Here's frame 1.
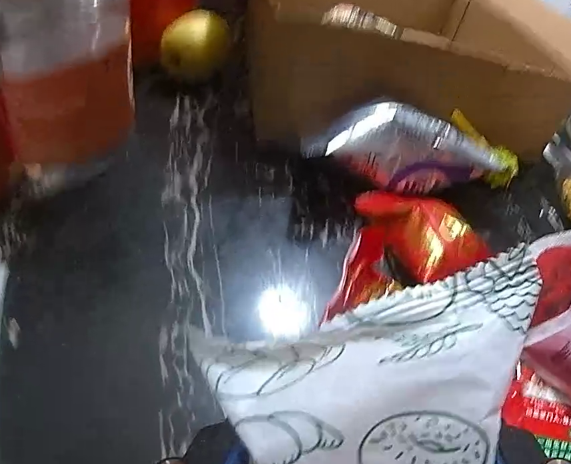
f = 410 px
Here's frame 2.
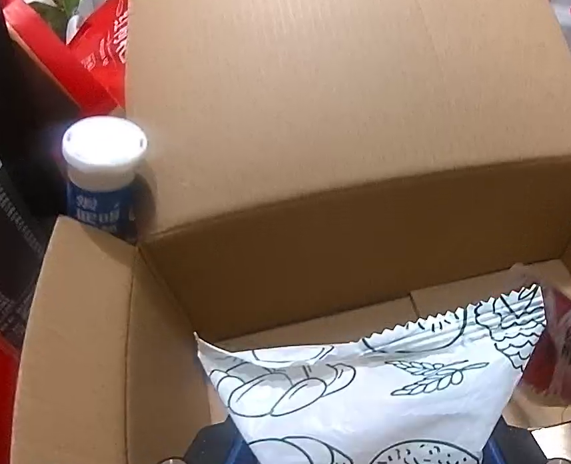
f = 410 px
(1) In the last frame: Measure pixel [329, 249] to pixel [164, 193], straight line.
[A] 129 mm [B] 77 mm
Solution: [B]
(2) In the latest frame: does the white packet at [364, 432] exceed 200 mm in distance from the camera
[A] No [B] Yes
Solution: [A]
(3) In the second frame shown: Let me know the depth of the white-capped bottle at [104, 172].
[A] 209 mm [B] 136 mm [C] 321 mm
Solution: [B]
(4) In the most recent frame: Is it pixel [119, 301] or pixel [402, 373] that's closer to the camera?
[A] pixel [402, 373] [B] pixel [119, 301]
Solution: [A]
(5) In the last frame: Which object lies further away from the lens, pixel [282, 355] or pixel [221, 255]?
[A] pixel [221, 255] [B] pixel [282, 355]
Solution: [A]
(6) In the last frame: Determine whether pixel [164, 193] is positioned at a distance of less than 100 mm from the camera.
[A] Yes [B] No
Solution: [B]
